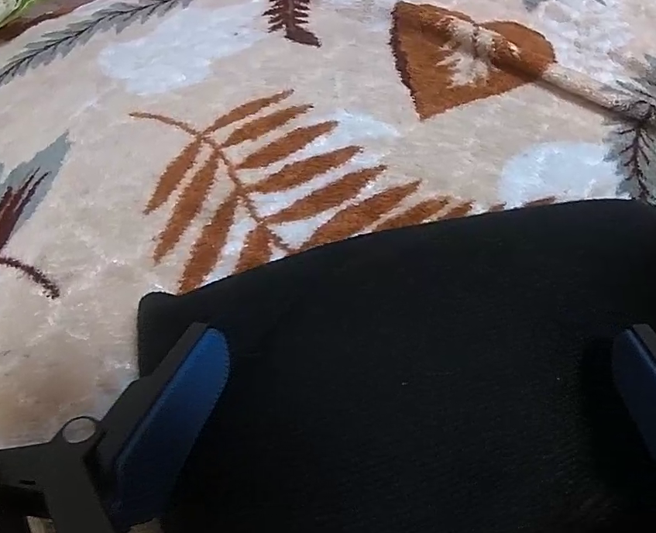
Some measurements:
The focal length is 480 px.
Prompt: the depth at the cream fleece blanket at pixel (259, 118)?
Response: roughly 8.6 in

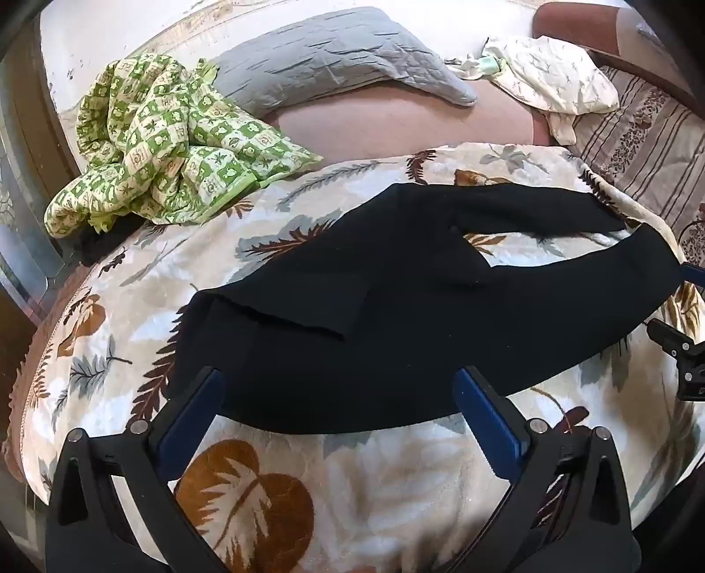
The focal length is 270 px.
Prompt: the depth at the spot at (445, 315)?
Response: roughly 8.1 in

